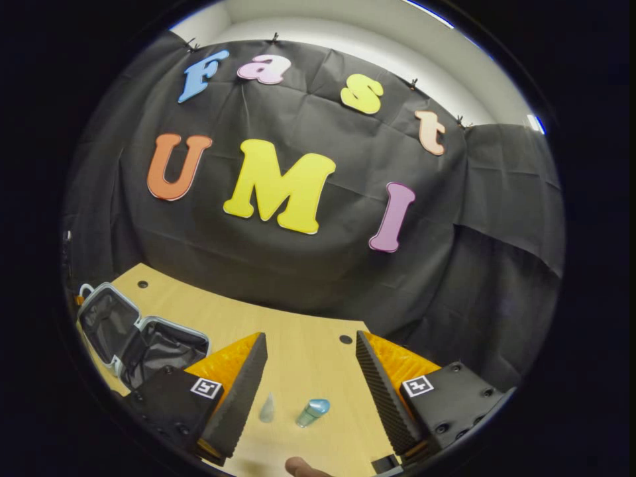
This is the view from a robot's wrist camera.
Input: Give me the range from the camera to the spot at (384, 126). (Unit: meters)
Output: 0.787 m.
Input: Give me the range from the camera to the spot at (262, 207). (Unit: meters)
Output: 0.739 m.
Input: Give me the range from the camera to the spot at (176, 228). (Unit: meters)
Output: 0.691 m.
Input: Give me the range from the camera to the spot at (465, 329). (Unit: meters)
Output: 0.843 m.
